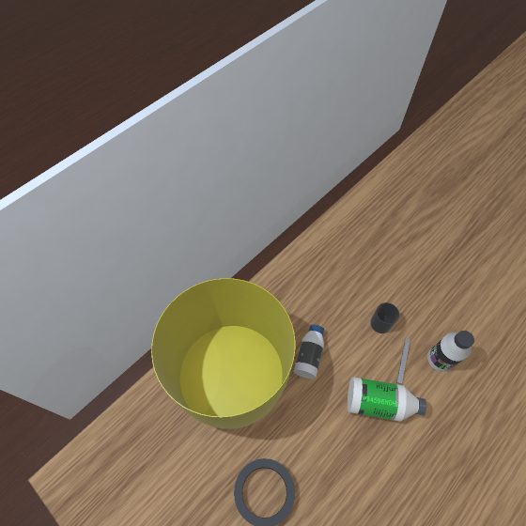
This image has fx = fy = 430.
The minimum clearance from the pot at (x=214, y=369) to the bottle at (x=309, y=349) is 1.7 centimetres.
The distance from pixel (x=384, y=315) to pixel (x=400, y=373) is 12.4 centimetres.
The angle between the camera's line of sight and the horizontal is 61 deg.
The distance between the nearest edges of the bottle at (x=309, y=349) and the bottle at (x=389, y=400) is 6.4 centimetres.
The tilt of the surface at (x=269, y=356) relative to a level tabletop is 0 deg.
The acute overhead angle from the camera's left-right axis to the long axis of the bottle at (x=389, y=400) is 10 deg.
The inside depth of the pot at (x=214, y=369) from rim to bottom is 19.3 centimetres.
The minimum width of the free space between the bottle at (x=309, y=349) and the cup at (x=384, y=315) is 10.2 centimetres.
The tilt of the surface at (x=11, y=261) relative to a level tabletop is 90 deg.
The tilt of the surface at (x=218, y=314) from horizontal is 85 deg.
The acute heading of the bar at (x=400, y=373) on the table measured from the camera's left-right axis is 71 deg.
